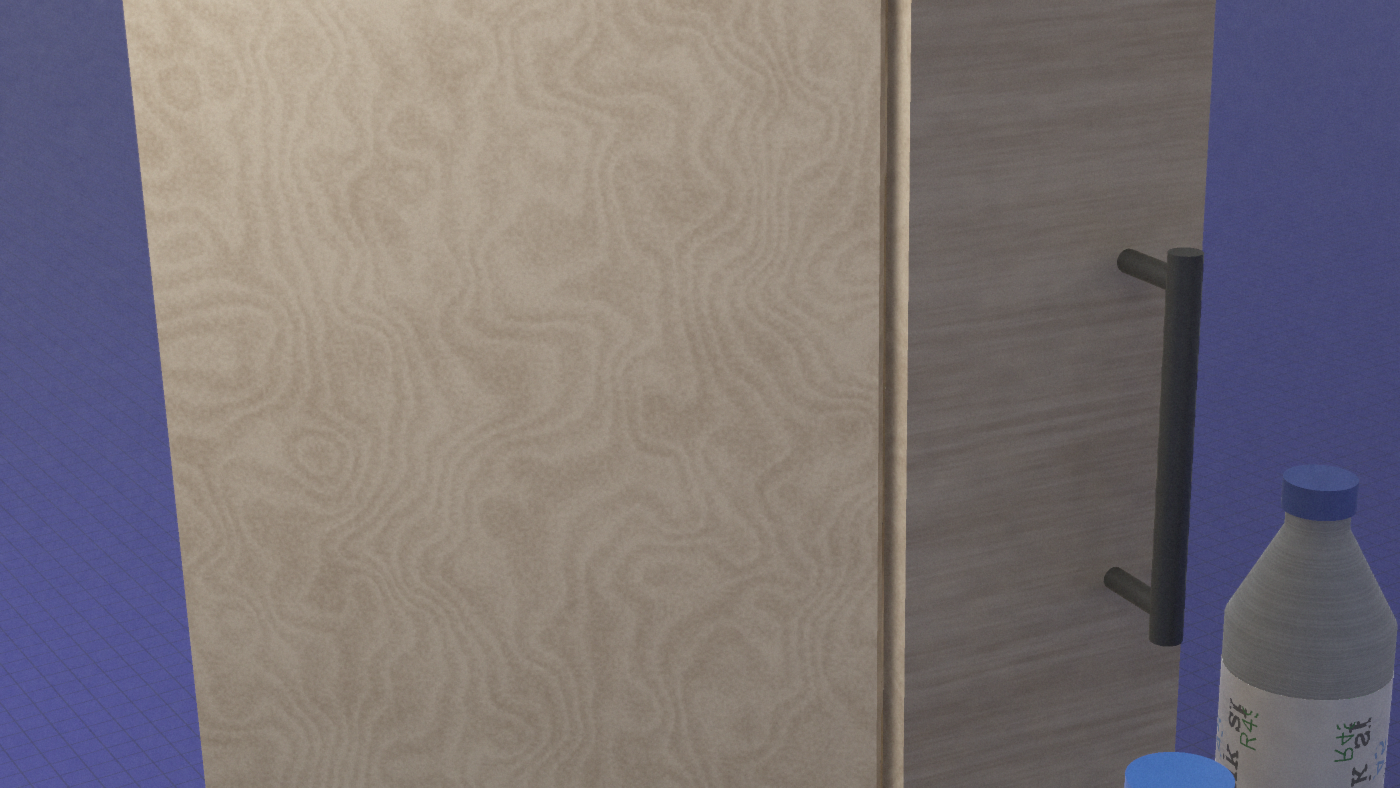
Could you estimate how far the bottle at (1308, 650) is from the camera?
The depth is 88.4 cm.

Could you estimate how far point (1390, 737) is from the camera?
The depth is 111.5 cm.

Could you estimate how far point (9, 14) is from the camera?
The depth is 346.1 cm.

